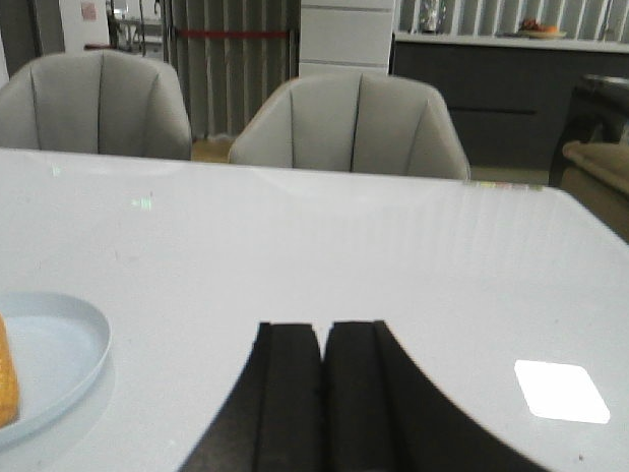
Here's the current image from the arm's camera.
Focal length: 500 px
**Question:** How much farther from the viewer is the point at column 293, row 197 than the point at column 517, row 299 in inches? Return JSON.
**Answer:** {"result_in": 9.8}

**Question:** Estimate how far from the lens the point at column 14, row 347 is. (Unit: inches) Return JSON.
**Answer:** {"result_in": 16.3}

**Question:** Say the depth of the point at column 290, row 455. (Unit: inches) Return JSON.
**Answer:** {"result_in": 3.0}

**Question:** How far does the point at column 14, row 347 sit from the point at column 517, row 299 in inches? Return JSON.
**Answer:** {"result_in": 18.5}

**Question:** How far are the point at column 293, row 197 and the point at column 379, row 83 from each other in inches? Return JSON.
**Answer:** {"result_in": 16.4}

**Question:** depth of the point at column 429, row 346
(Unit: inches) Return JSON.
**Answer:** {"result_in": 17.4}

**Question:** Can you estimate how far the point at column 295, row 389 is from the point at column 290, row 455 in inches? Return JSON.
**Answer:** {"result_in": 0.6}

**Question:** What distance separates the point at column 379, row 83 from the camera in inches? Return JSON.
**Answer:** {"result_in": 41.3}

